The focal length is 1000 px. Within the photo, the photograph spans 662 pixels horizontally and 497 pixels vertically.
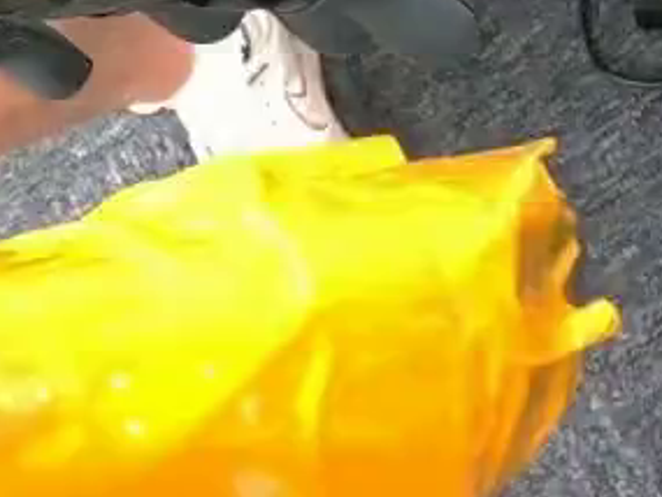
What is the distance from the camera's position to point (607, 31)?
0.653 metres

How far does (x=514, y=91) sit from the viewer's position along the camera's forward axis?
663 mm

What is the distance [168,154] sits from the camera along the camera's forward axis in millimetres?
755

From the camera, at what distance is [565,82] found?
0.651 metres

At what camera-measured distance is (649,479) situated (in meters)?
0.554
